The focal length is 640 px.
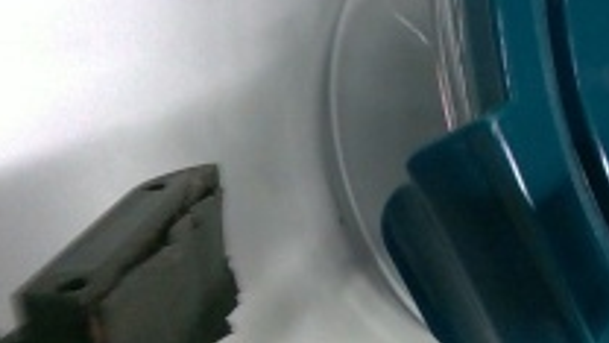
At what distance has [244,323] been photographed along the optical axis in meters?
0.14

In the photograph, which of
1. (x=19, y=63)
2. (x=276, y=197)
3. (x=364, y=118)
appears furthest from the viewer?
(x=364, y=118)

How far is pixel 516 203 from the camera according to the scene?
0.265 feet

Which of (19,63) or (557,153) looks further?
(19,63)

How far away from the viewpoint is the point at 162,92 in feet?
0.45

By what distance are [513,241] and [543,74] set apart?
2.4cm

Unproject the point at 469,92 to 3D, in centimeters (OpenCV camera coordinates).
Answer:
(2.3, -1.1, 8.7)

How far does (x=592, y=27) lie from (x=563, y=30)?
0.01 metres

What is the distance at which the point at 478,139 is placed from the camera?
0.08m

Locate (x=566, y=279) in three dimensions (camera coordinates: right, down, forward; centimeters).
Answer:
(3.6, 1.5, 8.2)

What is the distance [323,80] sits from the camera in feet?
0.54

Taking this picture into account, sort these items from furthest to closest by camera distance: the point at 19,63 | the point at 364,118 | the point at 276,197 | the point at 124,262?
1. the point at 364,118
2. the point at 276,197
3. the point at 19,63
4. the point at 124,262

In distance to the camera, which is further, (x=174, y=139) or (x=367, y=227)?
(x=367, y=227)

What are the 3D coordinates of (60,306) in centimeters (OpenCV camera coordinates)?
(-2.3, 1.3, 6.5)

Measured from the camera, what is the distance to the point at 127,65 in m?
0.13

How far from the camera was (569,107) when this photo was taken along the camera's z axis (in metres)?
0.09

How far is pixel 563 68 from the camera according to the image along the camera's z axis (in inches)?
3.58

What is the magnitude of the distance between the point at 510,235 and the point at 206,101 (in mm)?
81

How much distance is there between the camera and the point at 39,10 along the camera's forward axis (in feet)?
0.41

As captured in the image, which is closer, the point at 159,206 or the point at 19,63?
the point at 159,206

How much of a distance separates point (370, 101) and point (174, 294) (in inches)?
4.08

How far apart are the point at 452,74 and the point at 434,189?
1.7cm
